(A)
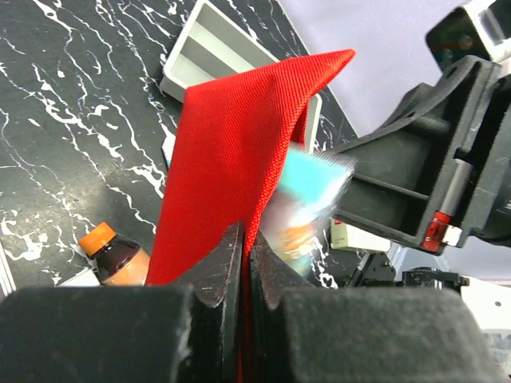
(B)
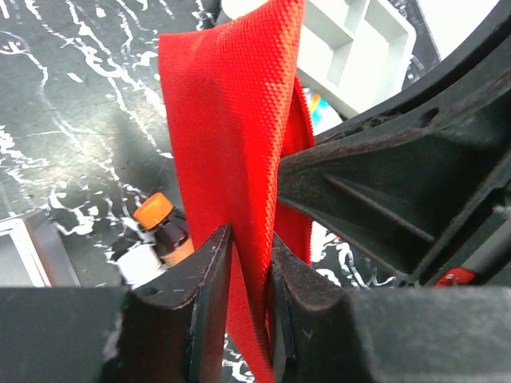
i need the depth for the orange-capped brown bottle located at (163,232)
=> 0.248 m
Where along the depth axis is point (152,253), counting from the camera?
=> 0.252 m
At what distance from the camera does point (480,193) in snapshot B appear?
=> 0.092 m
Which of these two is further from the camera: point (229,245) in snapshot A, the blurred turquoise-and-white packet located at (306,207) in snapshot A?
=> The blurred turquoise-and-white packet located at (306,207) in snapshot A
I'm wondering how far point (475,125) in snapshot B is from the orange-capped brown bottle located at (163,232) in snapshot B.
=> 0.214 m
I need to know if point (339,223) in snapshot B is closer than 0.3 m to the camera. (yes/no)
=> Yes
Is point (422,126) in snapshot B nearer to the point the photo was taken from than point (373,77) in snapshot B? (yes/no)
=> Yes
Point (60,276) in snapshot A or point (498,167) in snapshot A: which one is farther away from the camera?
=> Point (60,276) in snapshot A
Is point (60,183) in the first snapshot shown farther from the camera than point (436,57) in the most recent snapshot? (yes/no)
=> No
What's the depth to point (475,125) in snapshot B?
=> 0.087 m
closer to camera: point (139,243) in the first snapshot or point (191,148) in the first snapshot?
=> Point (191,148) in the first snapshot
